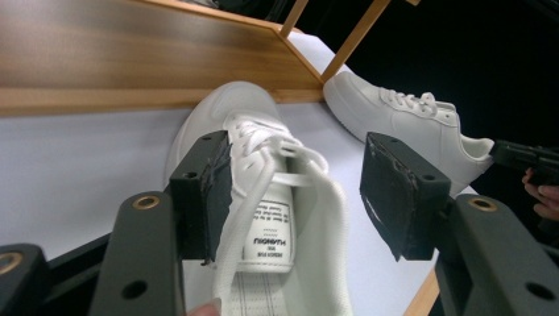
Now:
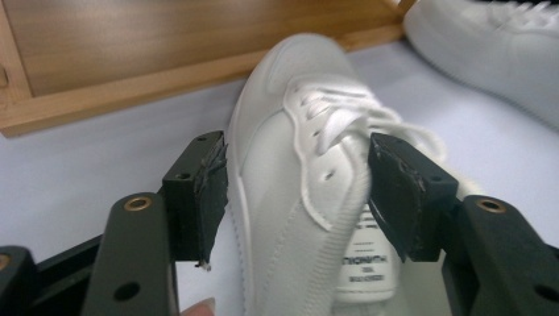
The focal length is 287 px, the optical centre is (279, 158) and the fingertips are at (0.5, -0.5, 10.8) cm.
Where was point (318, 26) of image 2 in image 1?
[257, 79]
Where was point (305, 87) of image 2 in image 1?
[240, 117]
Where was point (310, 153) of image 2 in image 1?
[238, 156]
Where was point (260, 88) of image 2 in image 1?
[205, 115]
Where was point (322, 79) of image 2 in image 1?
[254, 114]
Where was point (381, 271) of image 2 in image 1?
[281, 251]
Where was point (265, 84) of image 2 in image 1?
[210, 112]
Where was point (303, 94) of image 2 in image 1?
[238, 121]
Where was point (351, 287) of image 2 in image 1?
[258, 260]
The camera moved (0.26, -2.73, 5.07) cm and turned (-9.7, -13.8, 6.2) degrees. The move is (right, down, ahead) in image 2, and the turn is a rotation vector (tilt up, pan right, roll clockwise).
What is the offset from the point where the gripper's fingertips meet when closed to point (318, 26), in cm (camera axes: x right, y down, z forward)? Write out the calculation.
Same point in image 1: (257, 79)
Lens distortion: small
With the camera's turn undone = (257, 79) rotated by (9.7, 13.8, -6.2) degrees = (316, 22)
Shift in y = 22 - 26 = -4 px, too small to triangulate
Depth ≈ 33.0 cm
Right of the camera = (x - centre x) · depth / focal length = (318 - 279) · 33.0 / 287 = 4.5 cm
Down from the camera = (y - centre y) · depth / focal length = (26 - 158) · 33.0 / 287 = -15.2 cm
Offset = (right, down, depth) - fingertips = (4.5, -15.2, 33.0) - (0.5, -0.5, 10.8) = (4.0, -14.7, 22.2) cm
Between the fingers? no
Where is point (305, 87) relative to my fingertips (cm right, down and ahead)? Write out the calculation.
Same point in image 1: (240, 117)
Lens distortion: small
With the camera's turn undone = (240, 117) rotated by (9.7, 13.8, -6.2) degrees = (302, 67)
Shift in y = 67 - 87 = -20 px
Pixels from centre = 67 - 158 = -91 px
Depth = (focal length · move down - pixels from centre · move ahead) / shift = (287 · (-2.73) - (-91) · 5.07) / (-20) = (-783.51 - (-461.37)) / (-20) = -322.14 / (-20) = 16.1 cm
Right of the camera = (x - centre x) · depth / focal length = (305 - 279) · 16.1 / 287 = 1.5 cm
Down from the camera = (y - centre y) · depth / focal length = (87 - 158) · 16.1 / 287 = -4.0 cm
Offset = (right, down, depth) - fingertips = (1.5, -4.0, 16.1) - (0.5, -0.5, 10.8) = (1.0, -3.5, 5.3) cm
Between the fingers? no
